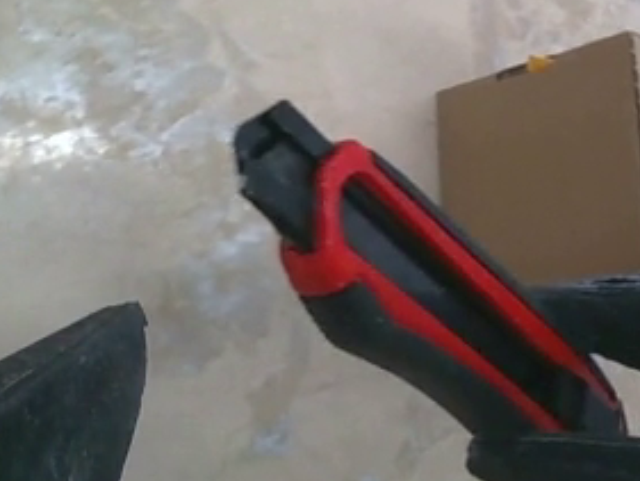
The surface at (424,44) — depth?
It's roughly 39.1 cm from the lens.
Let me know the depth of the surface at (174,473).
Somewhere near 29.1 cm.
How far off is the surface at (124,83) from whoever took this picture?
It's about 29.6 cm away.
